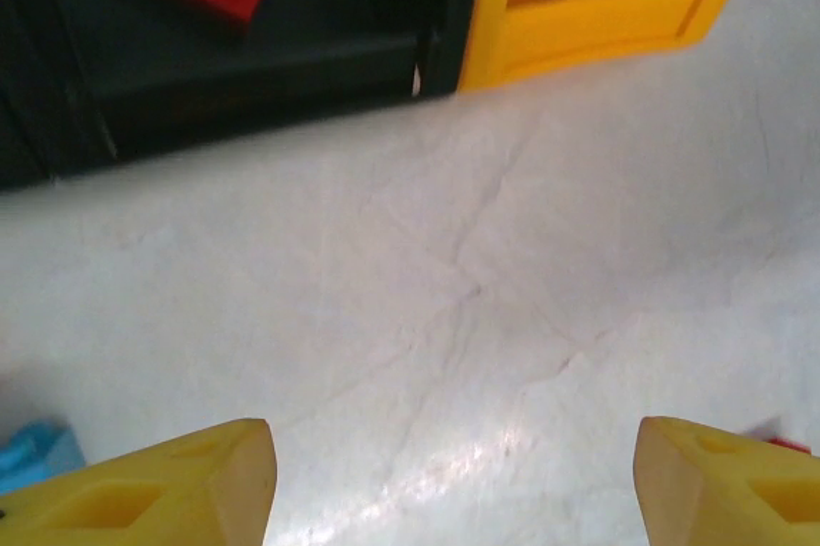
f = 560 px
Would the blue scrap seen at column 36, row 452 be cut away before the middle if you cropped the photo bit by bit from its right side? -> no
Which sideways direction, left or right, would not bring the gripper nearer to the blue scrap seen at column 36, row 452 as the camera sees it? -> right
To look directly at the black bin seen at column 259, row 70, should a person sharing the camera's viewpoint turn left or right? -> left
